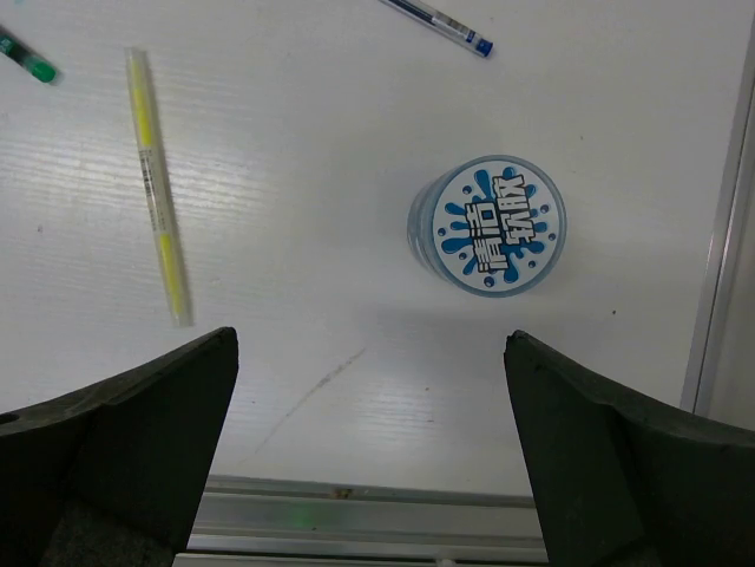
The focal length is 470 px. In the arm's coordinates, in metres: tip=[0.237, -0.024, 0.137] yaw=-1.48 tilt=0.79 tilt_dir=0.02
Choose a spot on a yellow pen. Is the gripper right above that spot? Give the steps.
Yellow pen: at (139, 89)
Spot straight below the gripper: (363, 295)
Error right in the image ≈ -0.120 m
Error up in the image ≈ 0.112 m
Image right, in the arm's axes = (cos(yaw), sin(yaw)) = (cos(-1.48), sin(-1.48)) = (0.091, -0.996)
Image up, in the arm's axes = (-sin(yaw), cos(yaw)) = (0.996, 0.091)
Move = error right · image right + error up · image up = -0.120 · (0.091, -0.996) + 0.112 · (0.996, 0.091) = (0.101, 0.130) m
Target = tip + move = (0.237, -0.024) + (0.101, 0.130) = (0.338, 0.106) m
Distance to move = √(0.101² + 0.130²) = 0.165 m
Lined up (within 0.02 m)? 0.165 ≥ 0.02, so no
